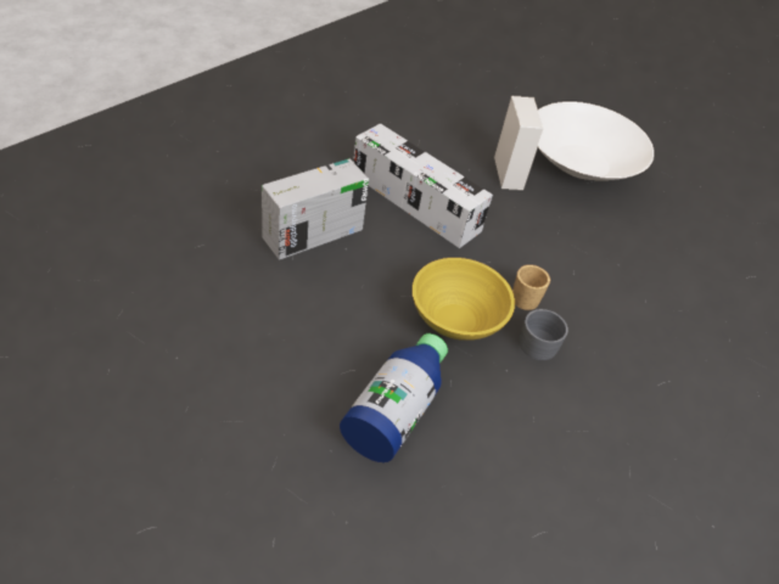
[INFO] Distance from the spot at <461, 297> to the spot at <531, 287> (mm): 77
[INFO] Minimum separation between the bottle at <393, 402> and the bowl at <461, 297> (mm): 13
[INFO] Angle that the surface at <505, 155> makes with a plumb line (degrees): 1
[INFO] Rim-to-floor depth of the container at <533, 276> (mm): 35
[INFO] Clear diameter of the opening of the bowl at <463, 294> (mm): 102
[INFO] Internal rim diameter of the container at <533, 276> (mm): 32
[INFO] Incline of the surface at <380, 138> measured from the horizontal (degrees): 0
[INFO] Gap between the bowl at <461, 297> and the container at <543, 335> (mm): 17
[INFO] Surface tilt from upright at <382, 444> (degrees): 1
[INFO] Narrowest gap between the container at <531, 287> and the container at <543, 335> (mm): 25
